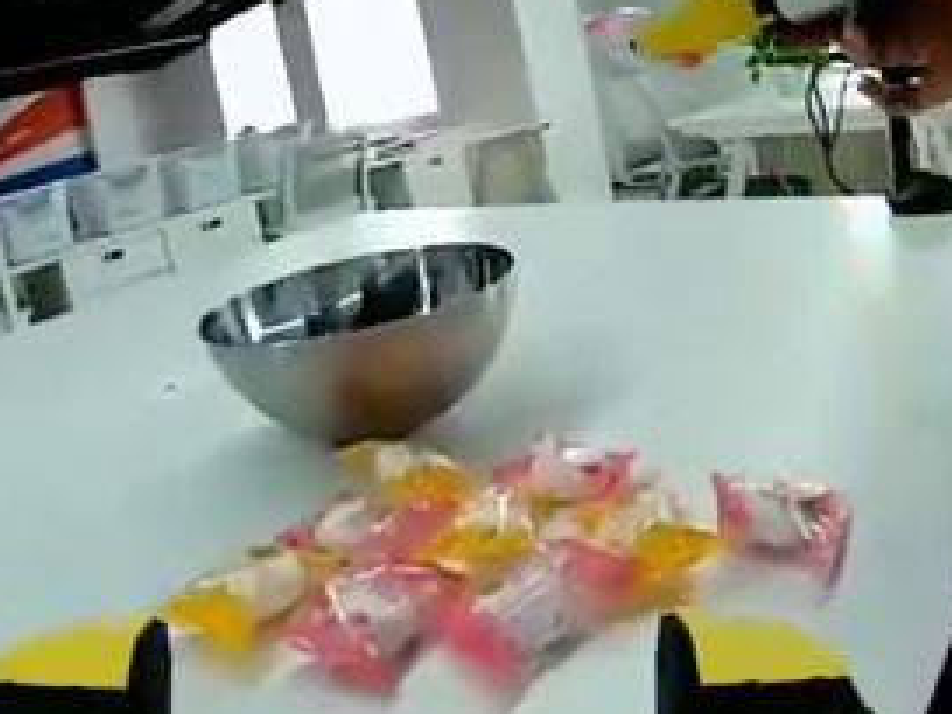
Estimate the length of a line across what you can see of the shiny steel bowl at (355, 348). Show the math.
True size ≈ 15.8 cm
Opposite edges: (224, 377), (505, 321)
Size in the image = √((505 − 224)² + (377 − 321)²) = 287 px
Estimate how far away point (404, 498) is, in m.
0.32
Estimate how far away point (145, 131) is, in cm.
663.7
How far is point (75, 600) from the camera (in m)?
0.32
